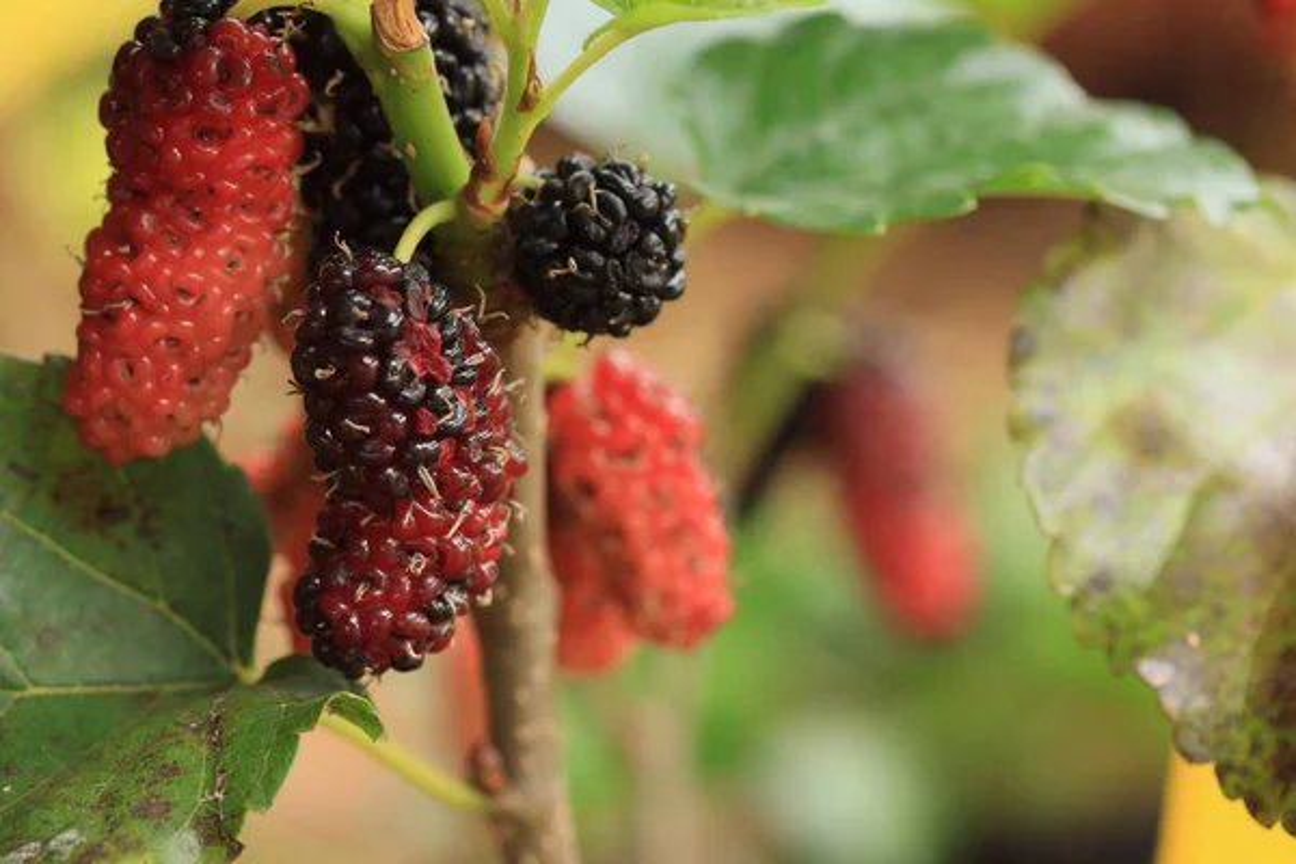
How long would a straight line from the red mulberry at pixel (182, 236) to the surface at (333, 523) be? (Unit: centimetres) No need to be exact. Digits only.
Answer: 2
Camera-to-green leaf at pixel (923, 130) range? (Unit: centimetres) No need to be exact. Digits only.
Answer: 19
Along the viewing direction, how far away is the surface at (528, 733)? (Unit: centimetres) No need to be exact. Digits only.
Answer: 17
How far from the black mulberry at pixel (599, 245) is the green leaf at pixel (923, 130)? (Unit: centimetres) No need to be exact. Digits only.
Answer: 5
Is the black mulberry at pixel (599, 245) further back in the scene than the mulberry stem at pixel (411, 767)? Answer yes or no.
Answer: no
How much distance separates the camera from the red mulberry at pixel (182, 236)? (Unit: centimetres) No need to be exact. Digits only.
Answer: 14
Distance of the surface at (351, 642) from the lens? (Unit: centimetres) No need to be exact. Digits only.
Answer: 14
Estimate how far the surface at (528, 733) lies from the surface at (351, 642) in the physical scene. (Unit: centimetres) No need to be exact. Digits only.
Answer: 3
